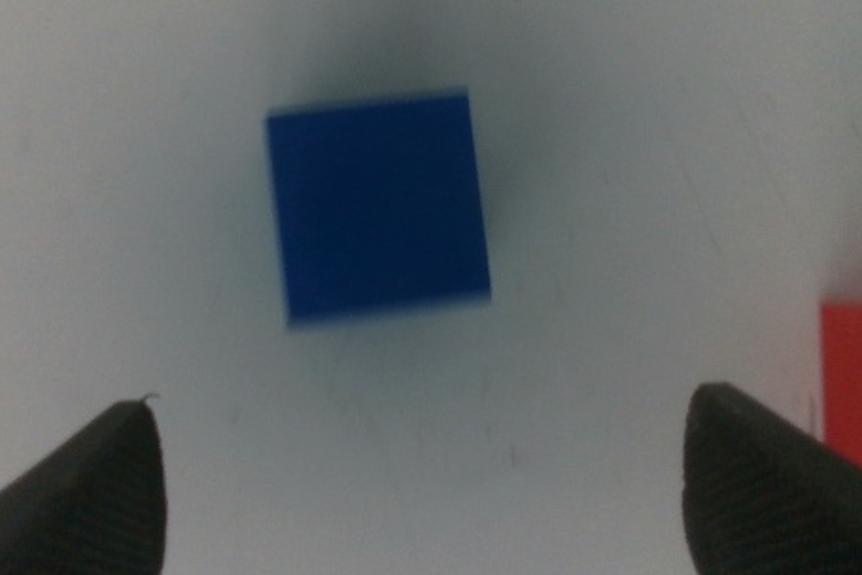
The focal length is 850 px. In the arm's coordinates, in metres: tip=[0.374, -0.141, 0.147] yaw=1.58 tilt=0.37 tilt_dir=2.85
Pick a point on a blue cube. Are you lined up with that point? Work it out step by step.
Blue cube: pixel (377, 207)
Going straight down, the gripper lands at: (366, 322)
Offset right in the image ≈ 0.001 m
Offset up in the image ≈ 0.034 m
Image right, in the arm's axes = (cos(yaw), sin(yaw)) = (cos(1.58), sin(1.58)) = (-0.009, 1.000)
Image up, in the arm's axes = (-sin(yaw), cos(yaw)) = (-1.000, -0.009)
Move = offset right × image right + offset up × image up = 0.001 × (-0.009, 1.000) + 0.034 × (-1.000, -0.009) = (-0.034, 0.001) m
Goal = tip + move = (0.374, -0.141) + (-0.034, 0.001) = (0.340, -0.140) m
Distance to move = √((-0.034)² + 0.001²) = 0.034 m
Lined up (within 0.02 m)? 0.034 ≥ 0.02, so no
